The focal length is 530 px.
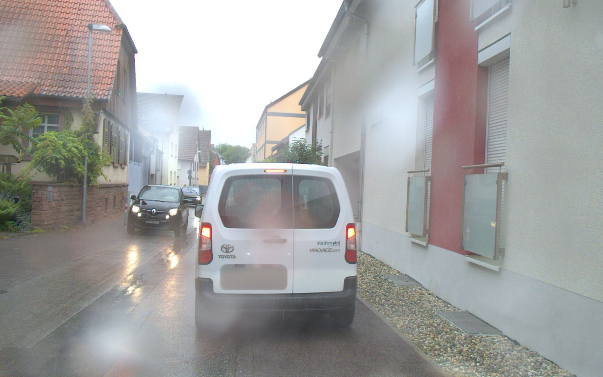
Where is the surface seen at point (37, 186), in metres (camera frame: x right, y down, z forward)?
(-7.54, -0.05, 15.24)

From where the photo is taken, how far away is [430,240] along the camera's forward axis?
28.3 ft

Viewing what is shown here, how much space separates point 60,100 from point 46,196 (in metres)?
4.52

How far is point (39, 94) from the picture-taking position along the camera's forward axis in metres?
18.2

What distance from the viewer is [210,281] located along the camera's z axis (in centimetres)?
534

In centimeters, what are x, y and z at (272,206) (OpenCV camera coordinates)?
(-30, 17, 549)

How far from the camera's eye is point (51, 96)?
60.3 feet

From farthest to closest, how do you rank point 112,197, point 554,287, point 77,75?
point 112,197, point 77,75, point 554,287

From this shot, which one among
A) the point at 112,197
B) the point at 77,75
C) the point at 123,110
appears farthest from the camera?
the point at 123,110

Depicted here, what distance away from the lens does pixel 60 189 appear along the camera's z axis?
52.6 ft

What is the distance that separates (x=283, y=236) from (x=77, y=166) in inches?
522

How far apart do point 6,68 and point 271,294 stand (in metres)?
17.6

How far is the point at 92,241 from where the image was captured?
14327 millimetres

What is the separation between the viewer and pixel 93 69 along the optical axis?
64.4 feet

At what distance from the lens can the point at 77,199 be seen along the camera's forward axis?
17.3 meters

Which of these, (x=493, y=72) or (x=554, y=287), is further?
(x=493, y=72)

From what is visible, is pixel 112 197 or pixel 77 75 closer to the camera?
pixel 77 75

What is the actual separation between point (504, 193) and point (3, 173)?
58.0 ft

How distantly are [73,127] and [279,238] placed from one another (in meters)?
15.7

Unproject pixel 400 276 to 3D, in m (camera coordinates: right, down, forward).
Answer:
(1.79, 1.51, 9.55)

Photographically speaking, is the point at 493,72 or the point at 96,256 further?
the point at 96,256

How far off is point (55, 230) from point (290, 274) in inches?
501

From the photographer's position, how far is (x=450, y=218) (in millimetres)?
7780
